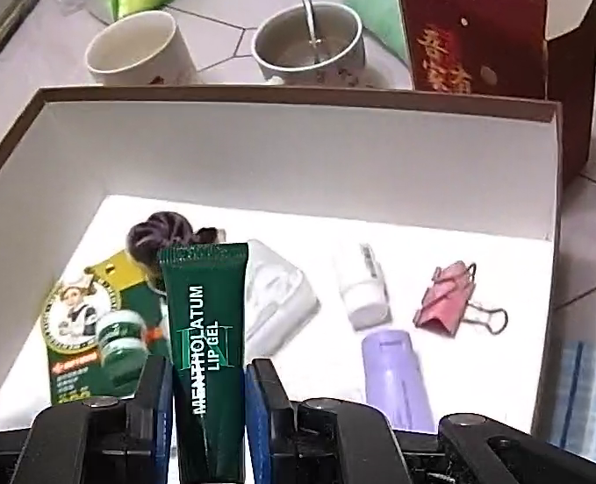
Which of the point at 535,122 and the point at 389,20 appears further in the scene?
the point at 389,20

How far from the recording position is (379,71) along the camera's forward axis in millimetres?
535

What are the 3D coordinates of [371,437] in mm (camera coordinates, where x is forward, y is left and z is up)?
(87, -11, -27)

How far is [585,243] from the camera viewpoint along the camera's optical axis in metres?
0.397

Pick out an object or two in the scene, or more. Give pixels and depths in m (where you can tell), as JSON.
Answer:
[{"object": "green lip gel tube", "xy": [208, 348], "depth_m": 0.128}, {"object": "open box", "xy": [547, 173]}]

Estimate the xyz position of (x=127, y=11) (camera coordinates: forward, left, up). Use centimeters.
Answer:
(66.5, 18.1, 25.1)

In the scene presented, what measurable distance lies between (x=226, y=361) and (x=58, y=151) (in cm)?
36.9

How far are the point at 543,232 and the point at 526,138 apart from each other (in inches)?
3.18

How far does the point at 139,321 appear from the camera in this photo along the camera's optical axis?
40.7 centimetres

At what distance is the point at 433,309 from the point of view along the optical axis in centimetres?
37.5

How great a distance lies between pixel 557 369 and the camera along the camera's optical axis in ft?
1.142

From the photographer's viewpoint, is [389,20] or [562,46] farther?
[389,20]

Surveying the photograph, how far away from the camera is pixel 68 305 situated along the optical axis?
0.449 metres

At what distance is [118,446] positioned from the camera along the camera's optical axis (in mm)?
91

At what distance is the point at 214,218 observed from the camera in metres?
0.471

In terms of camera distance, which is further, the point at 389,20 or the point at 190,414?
the point at 389,20

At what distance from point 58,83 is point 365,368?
0.481 m

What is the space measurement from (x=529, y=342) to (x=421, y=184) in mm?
113
